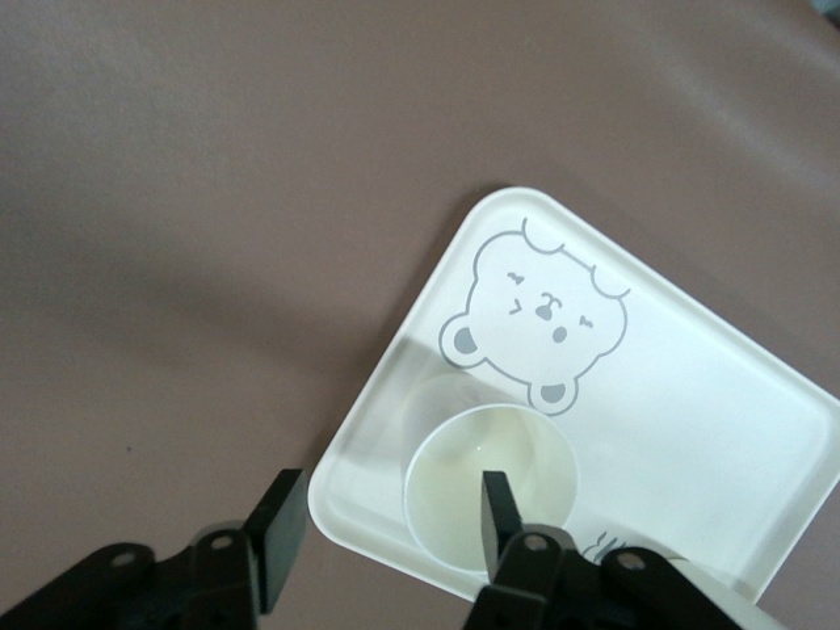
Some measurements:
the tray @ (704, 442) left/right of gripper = right
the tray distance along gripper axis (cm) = 15
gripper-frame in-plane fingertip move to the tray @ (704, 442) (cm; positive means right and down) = (19, 3)
